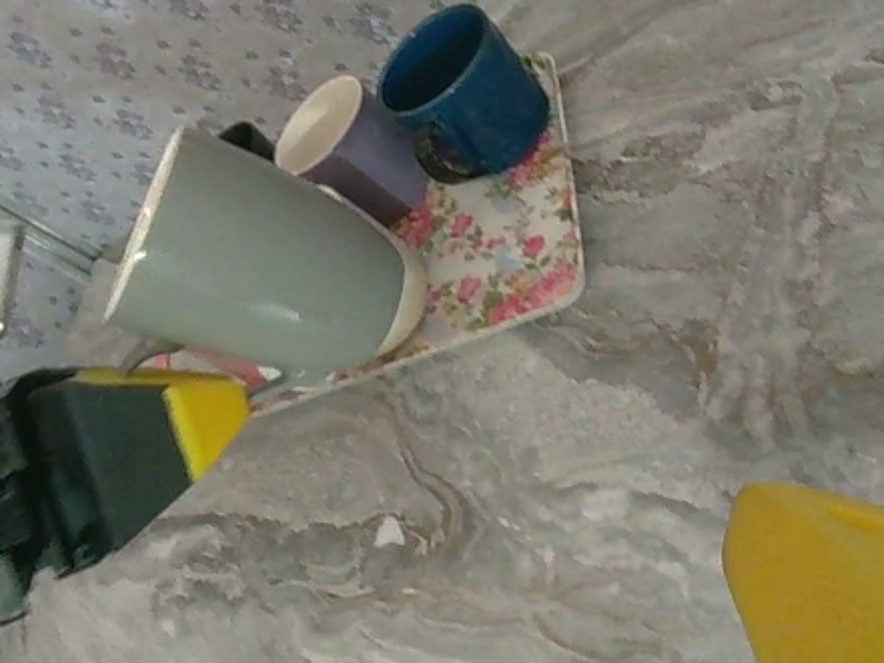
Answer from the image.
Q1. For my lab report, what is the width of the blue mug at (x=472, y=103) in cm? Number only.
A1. 8.6

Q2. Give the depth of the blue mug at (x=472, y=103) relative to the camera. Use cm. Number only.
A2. 47.9

